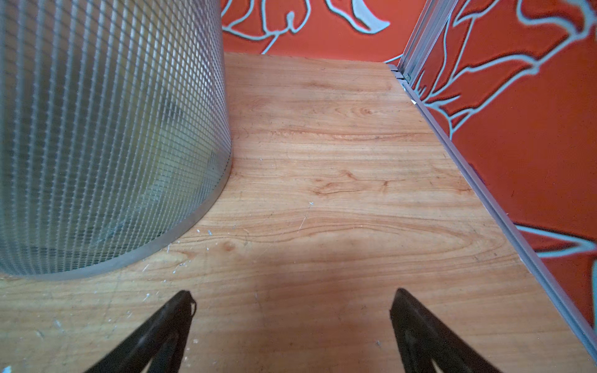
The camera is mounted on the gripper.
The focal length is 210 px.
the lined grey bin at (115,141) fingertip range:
10.9 centimeters.
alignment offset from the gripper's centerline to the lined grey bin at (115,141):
Left by 8.5 centimeters, up by 6.0 centimeters.
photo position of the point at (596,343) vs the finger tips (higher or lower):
Lower.
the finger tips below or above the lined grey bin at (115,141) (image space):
Below.
